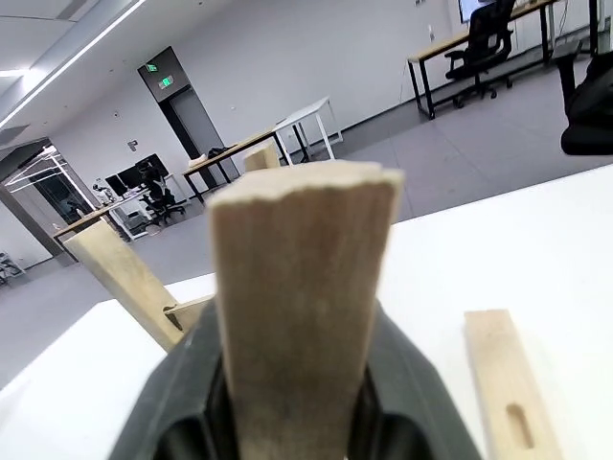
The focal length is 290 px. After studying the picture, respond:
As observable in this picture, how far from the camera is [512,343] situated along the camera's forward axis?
0.781 ft

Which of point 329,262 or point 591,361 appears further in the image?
point 591,361

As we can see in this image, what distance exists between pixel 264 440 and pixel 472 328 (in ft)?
0.84

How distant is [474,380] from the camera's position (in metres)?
0.23

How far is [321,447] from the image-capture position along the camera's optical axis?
0.07 m

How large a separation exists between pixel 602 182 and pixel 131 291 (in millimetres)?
530

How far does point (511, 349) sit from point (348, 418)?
0.24 metres

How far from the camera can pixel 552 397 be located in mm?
203

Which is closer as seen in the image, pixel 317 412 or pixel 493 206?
pixel 317 412

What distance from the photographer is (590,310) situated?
23.6 cm

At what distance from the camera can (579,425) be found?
0.606 ft

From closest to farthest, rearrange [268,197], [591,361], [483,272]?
[268,197] < [591,361] < [483,272]

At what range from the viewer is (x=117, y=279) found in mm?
263

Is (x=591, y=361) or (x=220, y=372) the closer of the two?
(x=220, y=372)

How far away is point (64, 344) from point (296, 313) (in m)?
0.80

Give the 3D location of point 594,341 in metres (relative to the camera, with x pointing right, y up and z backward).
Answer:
(0.221, -0.068, -0.218)

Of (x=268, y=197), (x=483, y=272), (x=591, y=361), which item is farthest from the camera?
(x=483, y=272)

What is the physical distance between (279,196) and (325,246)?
0.039 ft

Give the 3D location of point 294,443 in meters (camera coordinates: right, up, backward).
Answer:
(-0.002, -0.042, -0.064)

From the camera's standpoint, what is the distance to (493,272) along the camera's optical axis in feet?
1.00

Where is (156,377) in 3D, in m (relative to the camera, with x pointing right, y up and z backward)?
(-0.030, -0.026, -0.060)

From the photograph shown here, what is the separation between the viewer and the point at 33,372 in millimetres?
591

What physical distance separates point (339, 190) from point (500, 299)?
0.30m
